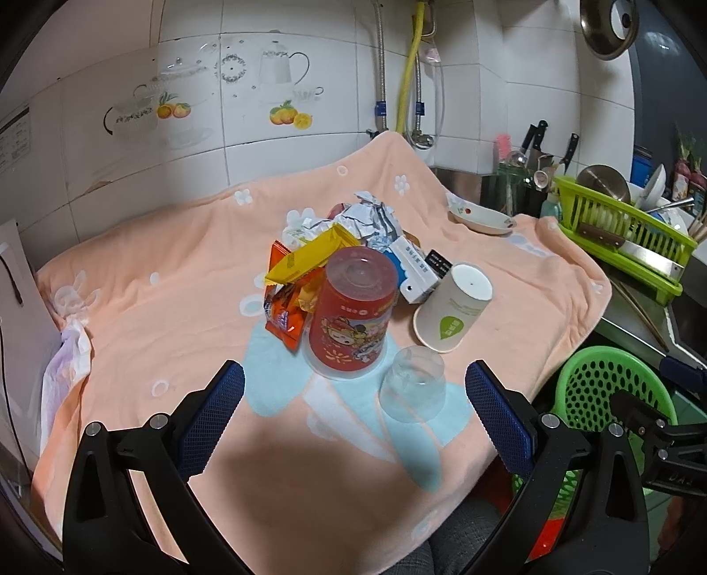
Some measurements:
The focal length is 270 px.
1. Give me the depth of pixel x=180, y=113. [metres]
about 0.336 m
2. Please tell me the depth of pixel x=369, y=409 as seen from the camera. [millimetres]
about 234 mm
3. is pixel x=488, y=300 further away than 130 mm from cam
yes
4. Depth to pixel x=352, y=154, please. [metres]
about 0.588 m
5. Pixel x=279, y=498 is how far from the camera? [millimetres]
about 156 mm
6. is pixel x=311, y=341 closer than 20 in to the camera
yes
